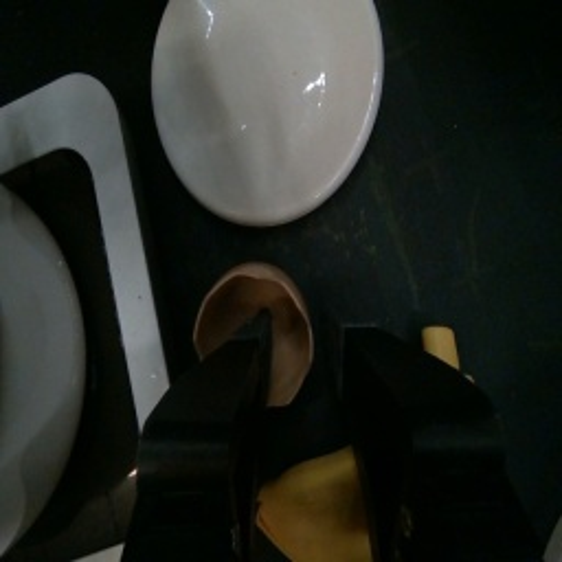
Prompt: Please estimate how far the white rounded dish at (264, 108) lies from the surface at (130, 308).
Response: It comes to 82 millimeters.

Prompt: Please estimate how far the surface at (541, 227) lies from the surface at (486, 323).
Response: It comes to 37 millimeters.

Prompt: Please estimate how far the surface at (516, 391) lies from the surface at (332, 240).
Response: It comes to 87 millimeters.

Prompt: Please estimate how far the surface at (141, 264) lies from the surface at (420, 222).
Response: It comes to 113 millimeters.

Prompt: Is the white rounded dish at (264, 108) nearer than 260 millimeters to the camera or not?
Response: Yes

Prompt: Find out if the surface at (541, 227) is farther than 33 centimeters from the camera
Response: No

